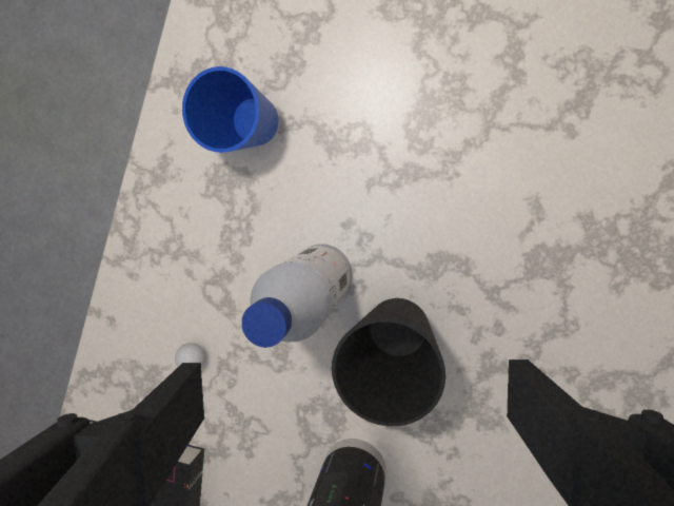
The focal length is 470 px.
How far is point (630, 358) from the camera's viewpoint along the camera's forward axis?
16.21 inches

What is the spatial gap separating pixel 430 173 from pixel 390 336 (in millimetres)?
158

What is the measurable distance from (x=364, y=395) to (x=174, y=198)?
27.3cm

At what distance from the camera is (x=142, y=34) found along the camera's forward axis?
1.13 meters

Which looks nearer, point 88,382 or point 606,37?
point 606,37

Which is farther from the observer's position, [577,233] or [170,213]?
[170,213]

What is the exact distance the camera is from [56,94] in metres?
1.21

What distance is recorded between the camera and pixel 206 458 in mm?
518

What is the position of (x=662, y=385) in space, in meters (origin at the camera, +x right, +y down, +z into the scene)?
(0.286, 0.116, 0.410)

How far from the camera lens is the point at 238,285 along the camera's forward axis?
1.564ft

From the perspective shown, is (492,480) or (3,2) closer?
(492,480)

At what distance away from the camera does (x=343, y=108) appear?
42.7 cm

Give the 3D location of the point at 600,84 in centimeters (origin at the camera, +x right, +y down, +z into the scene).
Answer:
(21.6, -13.8, 38.3)

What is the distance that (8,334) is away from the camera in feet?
4.46

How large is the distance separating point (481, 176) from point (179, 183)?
0.962ft

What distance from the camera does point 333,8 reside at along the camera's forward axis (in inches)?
16.36

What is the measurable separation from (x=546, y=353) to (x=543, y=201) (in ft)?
0.45
